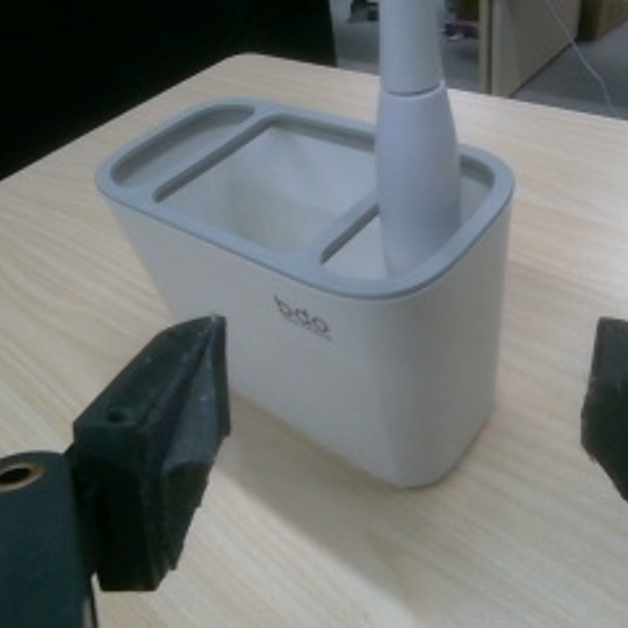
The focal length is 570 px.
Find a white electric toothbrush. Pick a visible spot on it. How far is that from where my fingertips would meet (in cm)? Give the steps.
Where the fingertips would meet: at (399, 346), depth: about 11.2 cm
White electric toothbrush: at (414, 129), depth: about 14.2 cm
Ahead = object depth - fingertip depth = 14.2 - 11.2 = 3.0 cm
Right of the fingertips: about 0.6 cm
Down from the fingertips: about -5.3 cm
Straight-line distance = sqrt(ahead^2 + right^2 + down^2) = sqrt(3.0^2 + 0.6^2 + (-5.3)^2) = 6.1 cm
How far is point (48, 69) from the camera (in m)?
0.82
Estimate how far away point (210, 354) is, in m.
0.09
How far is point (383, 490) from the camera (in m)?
0.23
